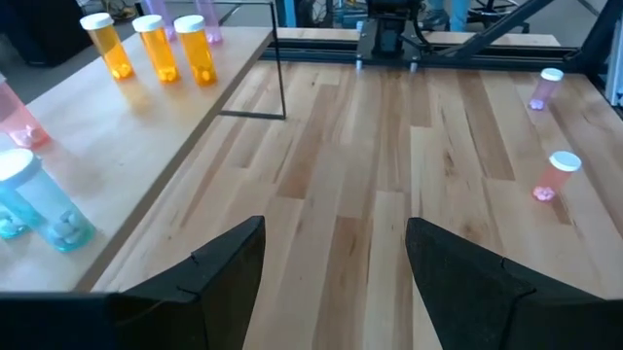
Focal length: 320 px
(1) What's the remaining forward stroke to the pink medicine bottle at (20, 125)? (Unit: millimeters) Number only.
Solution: 156
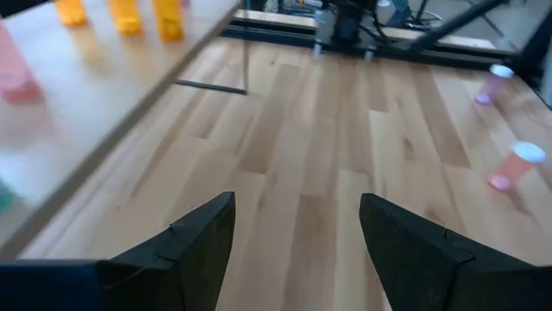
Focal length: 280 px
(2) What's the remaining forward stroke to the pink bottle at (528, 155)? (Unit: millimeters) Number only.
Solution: 192
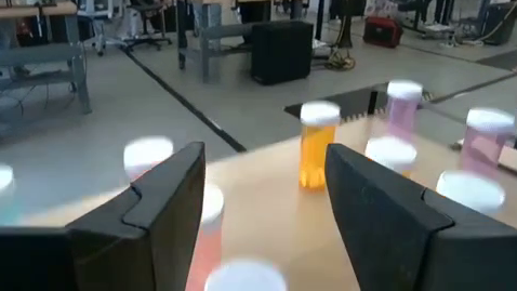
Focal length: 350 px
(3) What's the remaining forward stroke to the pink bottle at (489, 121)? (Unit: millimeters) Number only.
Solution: 121
